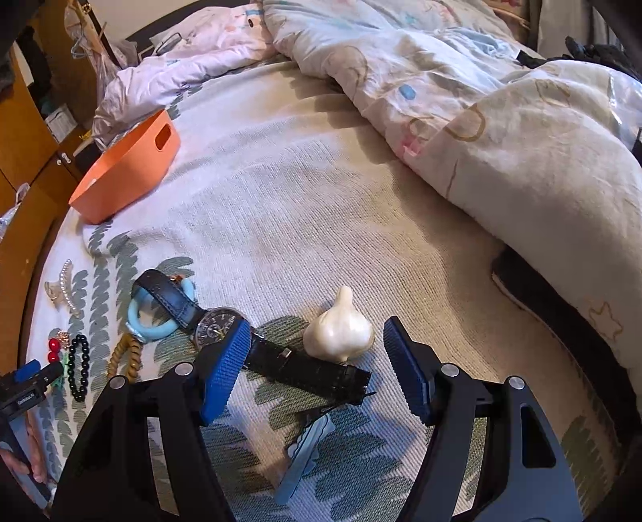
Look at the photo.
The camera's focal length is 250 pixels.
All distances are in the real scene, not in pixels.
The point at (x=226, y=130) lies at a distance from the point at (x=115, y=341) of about 30.6 centimeters.
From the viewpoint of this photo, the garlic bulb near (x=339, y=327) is 10.6 centimeters away.
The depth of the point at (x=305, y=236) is 18.5 centimeters.
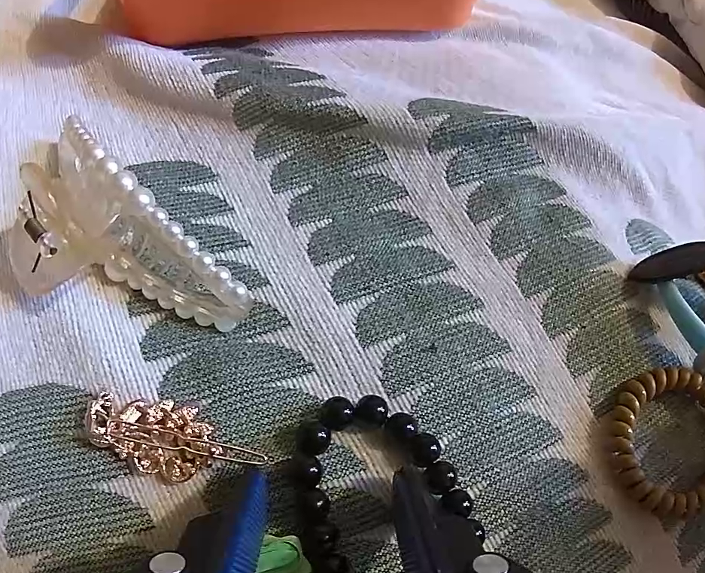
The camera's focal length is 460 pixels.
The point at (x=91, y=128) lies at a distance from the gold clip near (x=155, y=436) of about 13.5 centimeters.
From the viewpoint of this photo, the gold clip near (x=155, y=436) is 11.4 centimeters away.
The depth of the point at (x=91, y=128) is 16.8 centimeters.
